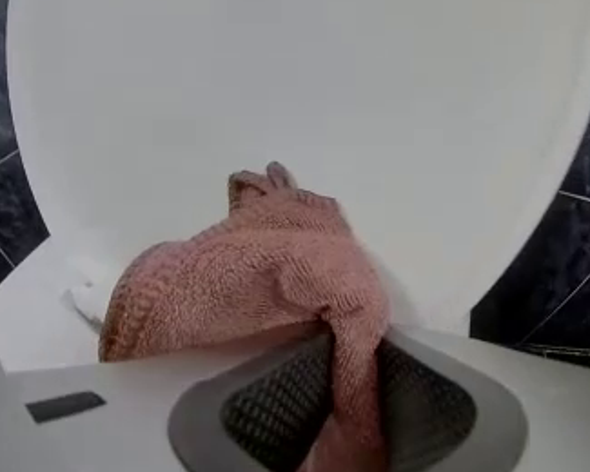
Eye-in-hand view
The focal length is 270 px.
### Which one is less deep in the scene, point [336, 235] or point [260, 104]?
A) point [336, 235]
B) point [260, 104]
A

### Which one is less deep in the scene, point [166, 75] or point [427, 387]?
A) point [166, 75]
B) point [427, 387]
B

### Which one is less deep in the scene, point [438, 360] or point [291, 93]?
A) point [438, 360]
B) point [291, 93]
A

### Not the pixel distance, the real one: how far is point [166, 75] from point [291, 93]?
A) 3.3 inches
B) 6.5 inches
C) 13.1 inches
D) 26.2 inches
A

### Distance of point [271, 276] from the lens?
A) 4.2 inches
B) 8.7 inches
A

